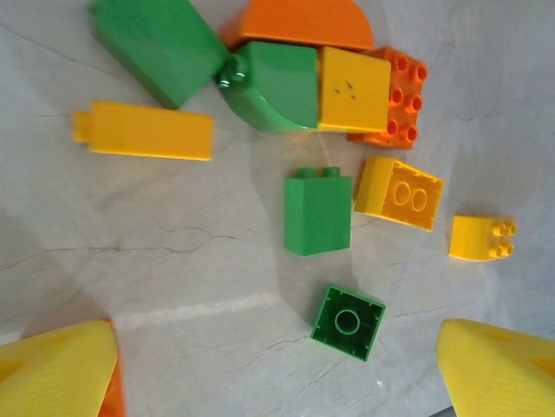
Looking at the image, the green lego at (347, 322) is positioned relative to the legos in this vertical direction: down.
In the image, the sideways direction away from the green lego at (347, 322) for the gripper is left.
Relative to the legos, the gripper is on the left.
